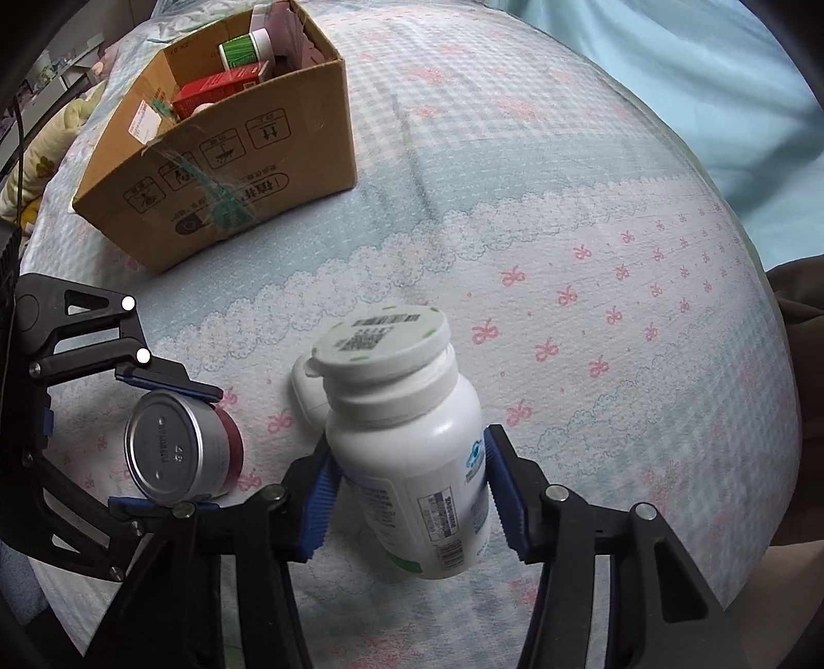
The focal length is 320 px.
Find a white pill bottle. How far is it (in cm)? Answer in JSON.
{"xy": [405, 423], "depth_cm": 8.4}
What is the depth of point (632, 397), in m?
0.165
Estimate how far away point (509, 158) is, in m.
0.208
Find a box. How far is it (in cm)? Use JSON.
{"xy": [167, 187], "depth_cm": 11.5}
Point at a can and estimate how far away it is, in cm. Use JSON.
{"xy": [184, 444], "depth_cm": 10.4}
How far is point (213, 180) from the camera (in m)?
0.132
